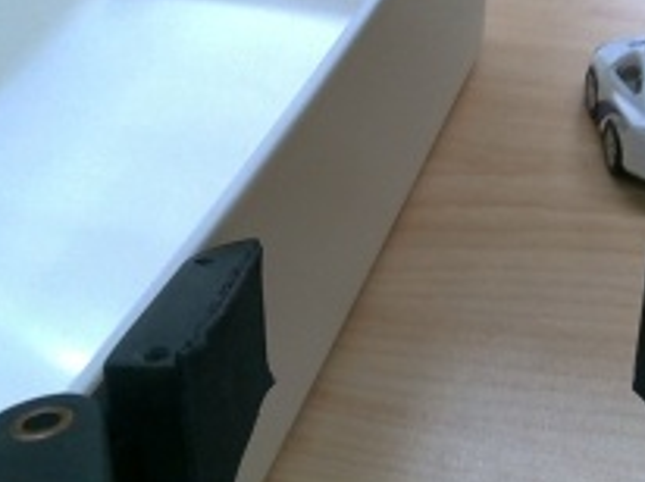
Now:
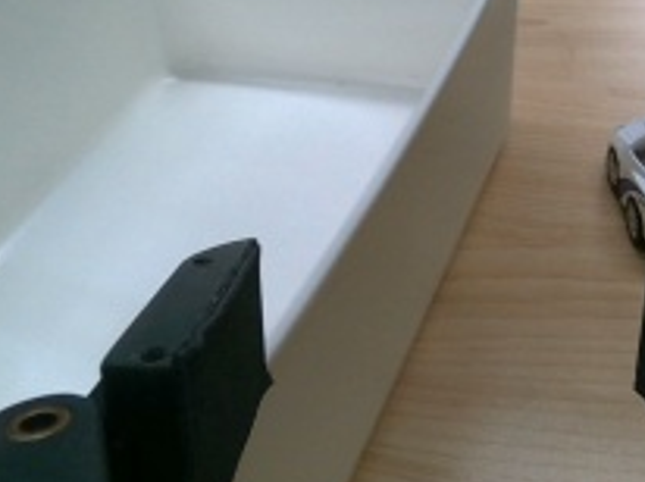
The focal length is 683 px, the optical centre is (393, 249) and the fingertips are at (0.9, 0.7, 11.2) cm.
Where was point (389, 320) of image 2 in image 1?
[340, 246]
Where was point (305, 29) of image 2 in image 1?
out of view
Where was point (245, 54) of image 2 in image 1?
out of view
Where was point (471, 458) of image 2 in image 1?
[428, 396]
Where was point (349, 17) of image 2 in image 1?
out of view
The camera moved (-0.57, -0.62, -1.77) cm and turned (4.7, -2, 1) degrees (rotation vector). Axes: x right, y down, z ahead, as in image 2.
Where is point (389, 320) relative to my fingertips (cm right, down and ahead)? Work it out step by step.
Same point in image 1: (340, 246)
Lens distortion: small
Corrected for the turn = (340, 246) rotated by (-4.7, 2, -1) degrees = (364, 303)
Shift in x = 364 − 389 = -25 px
Pixels from centre = 364 − 393 = -29 px
Depth = (focal length × move right − pixels from centre × move ahead) ÷ shift = (683 × (-0.57) − (-29) × (-1.77)) ÷ (-25) = (-389.31 − 51.33) ÷ (-25) = -440.64 ÷ (-25) = 17.6 cm
Right of the camera = (x − centre x) × depth ÷ focal length = (389 − 393) × 17.6 ÷ 683 = -0.1 cm
Down from the camera = (y − centre y) × depth ÷ focal length = (320 − 249) × 17.6 ÷ 683 = 1.8 cm
From the fingertips = (right, down, depth) − fingertips = (-0.1, 1.8, 17.6) − (0.9, 0.7, 11.2) = (-1.0, 1.1, 6.4) cm
Between the fingers? no
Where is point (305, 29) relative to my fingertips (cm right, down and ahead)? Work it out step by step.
Same point in image 1: out of view, so can't triangulate
Depth ≈ 30.9 cm
Right of the camera = (x − centre x) × depth ÷ focal length = (305 − 393) × 30.9 ÷ 683 = -4.0 cm
Down from the camera = (y − centre y) × depth ÷ focal length = (29 − 249) × 30.9 ÷ 683 = -10.0 cm
From the fingertips = (right, down, depth) − fingertips = (-4.0, -10.0, 30.9) − (0.9, 0.7, 11.2) = (-4.9, -10.7, 19.7) cm
Between the fingers? no
